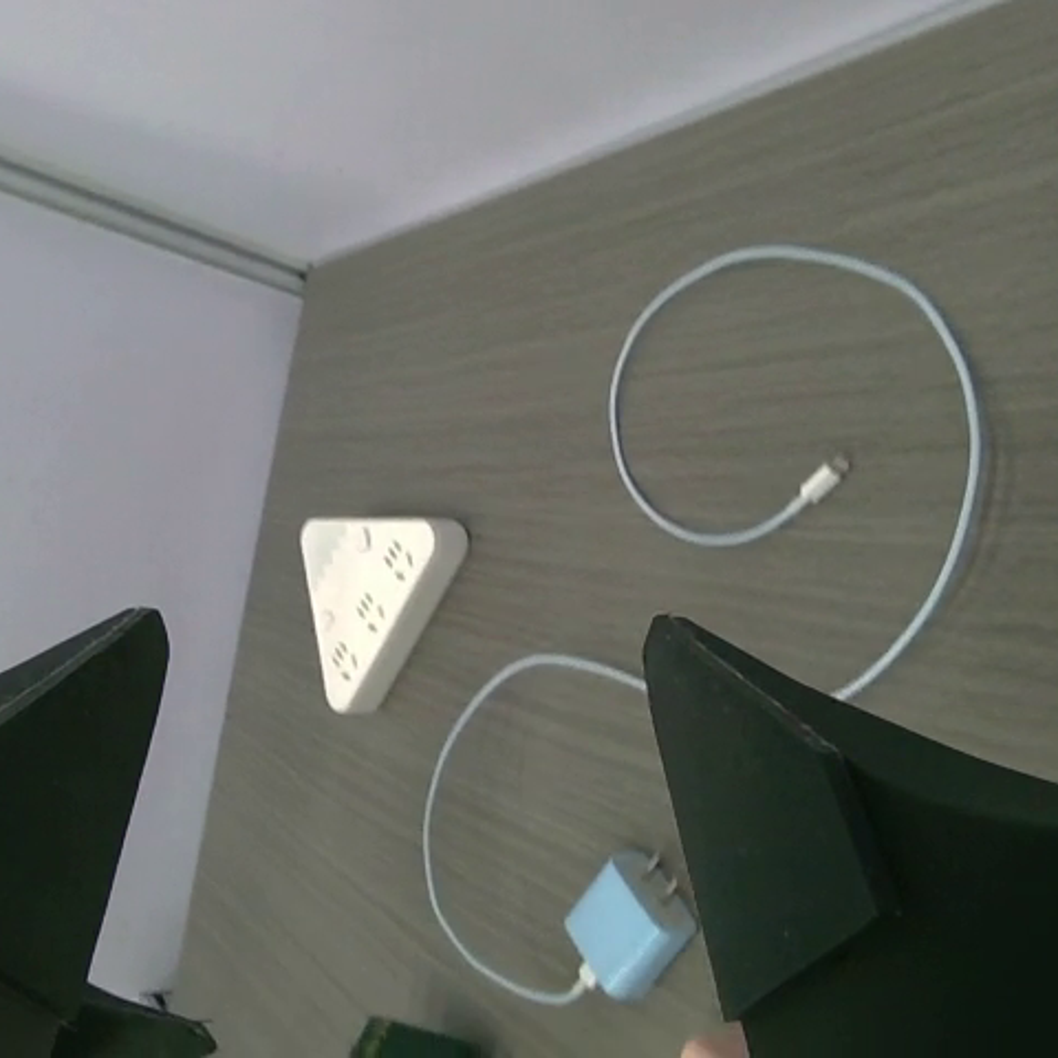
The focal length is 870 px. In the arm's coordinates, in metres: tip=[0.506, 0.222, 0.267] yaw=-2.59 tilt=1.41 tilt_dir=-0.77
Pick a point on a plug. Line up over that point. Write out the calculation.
Plug: at (629, 924)
Going straight down, the gripper lands at: (1021, 756)
Gap right in the image ≈ -0.153 m
Gap up in the image ≈ -0.054 m
Image right, in the arm's axes = (cos(yaw), sin(yaw)) = (cos(-2.59), sin(-2.59)) = (-0.852, -0.524)
Image up, in the arm's axes = (-sin(yaw), cos(yaw)) = (0.524, -0.852)
Move = gap right × image right + gap up × image up = -0.153 × (-0.852, -0.524) + (-0.054) × (0.524, -0.852) = (0.102, 0.126) m
Target = tip + move = (0.506, 0.222) + (0.102, 0.126) = (0.608, 0.348) m
Distance to move = √(0.102² + 0.126²) = 0.162 m
Lined up to begin with (within 0.02 m)? 0.162 ≥ 0.02, so no
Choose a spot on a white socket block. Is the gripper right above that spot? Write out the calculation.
White socket block: at (380, 574)
Going straight down, the gripper lands at: (1021, 756)
Gap right in the image ≈ -0.318 m
Gap up in the image ≈ 0.147 m
Image right, in the arm's axes = (cos(yaw), sin(yaw)) = (cos(-2.59), sin(-2.59)) = (-0.852, -0.524)
Image up, in the arm's axes = (-sin(yaw), cos(yaw)) = (0.524, -0.852)
Move = gap right × image right + gap up × image up = -0.318 × (-0.852, -0.524) + 0.147 × (0.524, -0.852) = (0.348, 0.041) m
Target = tip + move = (0.506, 0.222) + (0.348, 0.041) = (0.854, 0.263) m
Distance to move = √(0.348² + 0.041²) = 0.350 m
Lined up (within 0.02 m)? 0.350 ≥ 0.02, so no
